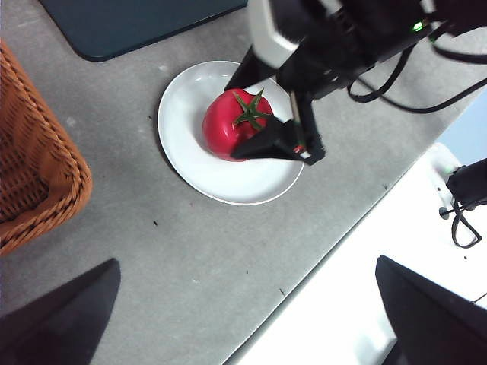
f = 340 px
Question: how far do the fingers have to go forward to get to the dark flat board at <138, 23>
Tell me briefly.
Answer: 360 mm from the fingertips.

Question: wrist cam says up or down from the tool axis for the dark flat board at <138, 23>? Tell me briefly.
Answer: The answer is up.

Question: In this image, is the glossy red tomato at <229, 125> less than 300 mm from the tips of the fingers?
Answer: Yes.

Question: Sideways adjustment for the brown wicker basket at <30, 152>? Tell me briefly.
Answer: It's 200 mm to the left.

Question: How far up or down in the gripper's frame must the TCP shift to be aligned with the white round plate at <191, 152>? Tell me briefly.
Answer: It's 35 mm down.

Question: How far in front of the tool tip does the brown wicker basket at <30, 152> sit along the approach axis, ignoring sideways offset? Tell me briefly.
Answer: 202 mm or so.

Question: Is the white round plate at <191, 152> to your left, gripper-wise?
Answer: Yes.

